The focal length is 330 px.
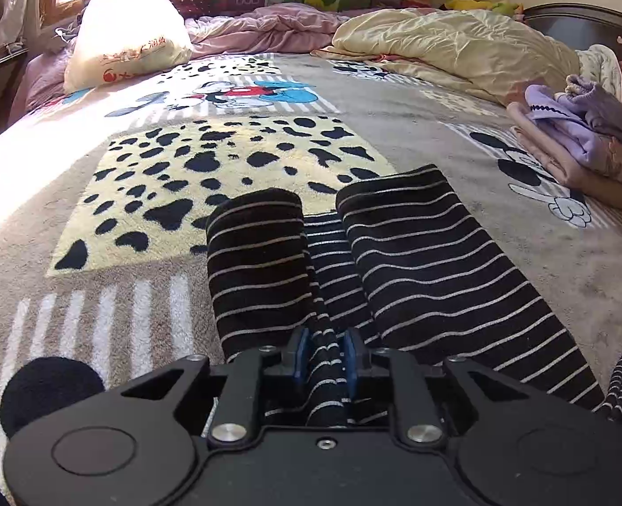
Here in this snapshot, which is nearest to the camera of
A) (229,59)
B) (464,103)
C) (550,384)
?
(550,384)

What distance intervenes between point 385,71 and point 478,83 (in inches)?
10.36

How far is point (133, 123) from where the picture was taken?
39.8cm

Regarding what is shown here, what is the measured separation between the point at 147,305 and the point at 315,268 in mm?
99

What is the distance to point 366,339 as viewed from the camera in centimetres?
15.1

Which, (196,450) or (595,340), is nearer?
(196,450)

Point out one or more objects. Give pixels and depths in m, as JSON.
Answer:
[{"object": "pink quilt", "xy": [264, 28], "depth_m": 0.929}, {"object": "bed blanket", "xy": [105, 307], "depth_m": 0.165}, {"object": "white pillow", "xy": [122, 41], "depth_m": 0.637}, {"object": "cream quilt", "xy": [450, 50], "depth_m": 0.707}]

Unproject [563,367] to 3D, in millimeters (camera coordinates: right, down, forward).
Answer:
(128, 58, 124)

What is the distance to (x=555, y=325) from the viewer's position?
14.0 centimetres

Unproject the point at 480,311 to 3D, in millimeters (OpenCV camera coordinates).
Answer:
(88, 30, 154)

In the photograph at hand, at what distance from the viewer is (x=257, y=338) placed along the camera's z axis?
141 mm

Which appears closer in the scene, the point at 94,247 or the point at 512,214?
the point at 94,247

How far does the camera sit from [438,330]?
0.141 m

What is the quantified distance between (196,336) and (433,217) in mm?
158

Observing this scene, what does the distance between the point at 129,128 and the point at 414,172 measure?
15.02 inches

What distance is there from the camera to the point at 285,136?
354 mm

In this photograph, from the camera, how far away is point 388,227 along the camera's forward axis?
0.195 m

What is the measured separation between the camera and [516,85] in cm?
63.8
